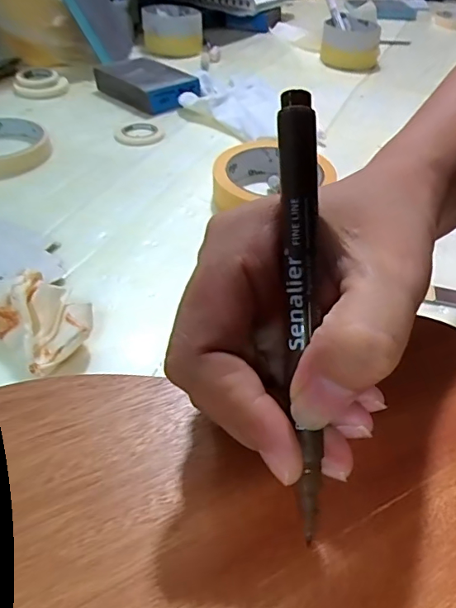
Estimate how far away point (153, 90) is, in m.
0.54
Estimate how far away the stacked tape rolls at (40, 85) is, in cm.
55.2
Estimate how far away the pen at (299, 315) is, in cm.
13.5
